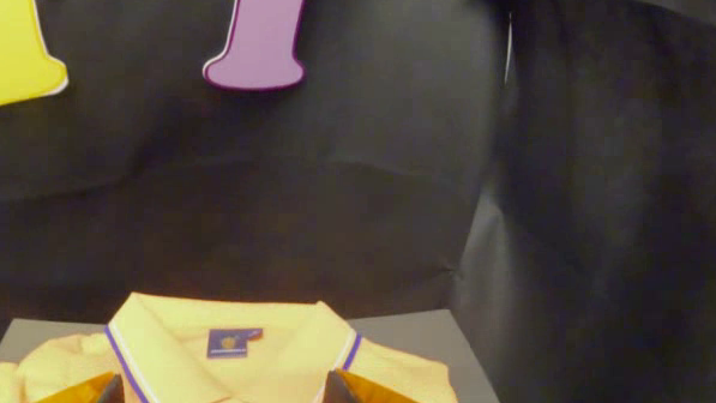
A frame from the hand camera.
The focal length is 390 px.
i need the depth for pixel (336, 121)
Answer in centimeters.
57.1cm
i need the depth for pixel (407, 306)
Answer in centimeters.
68.2cm
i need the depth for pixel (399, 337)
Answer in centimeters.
27.7cm
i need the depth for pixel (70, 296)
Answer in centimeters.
53.0cm
